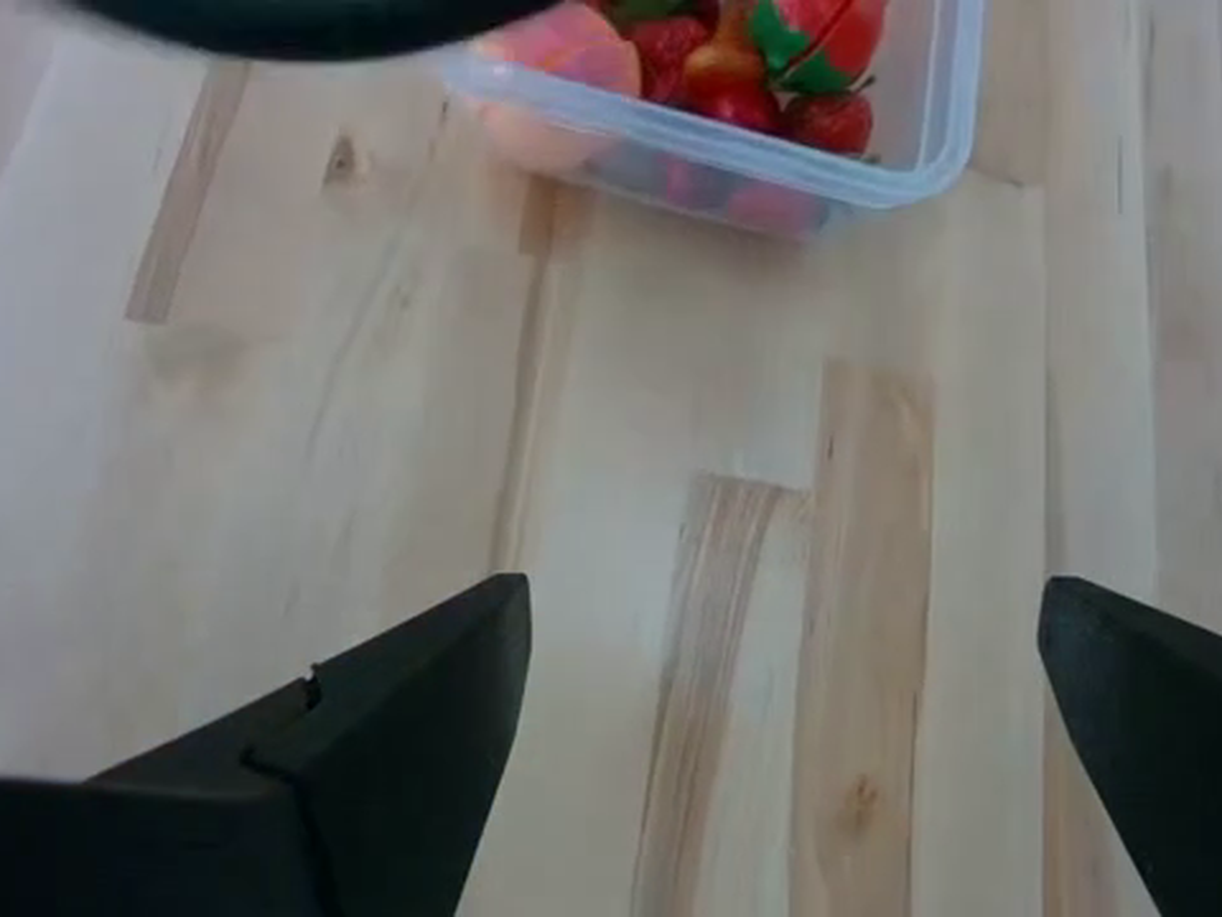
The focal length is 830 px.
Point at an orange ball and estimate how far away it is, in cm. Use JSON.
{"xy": [563, 42], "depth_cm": 24.4}
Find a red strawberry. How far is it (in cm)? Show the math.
Position in the image: (823, 118)
Endpoints: (782, 123), (871, 123)
Span in the image = 871 - 782 = 89 px
Actual span: about 3.2 cm
Depth = focal length * actual span / span in the image = 830 * 3.2 / 89 = 29.8 cm
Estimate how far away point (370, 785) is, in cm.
6.6
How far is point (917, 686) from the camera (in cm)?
26.8
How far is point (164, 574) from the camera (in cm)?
22.9
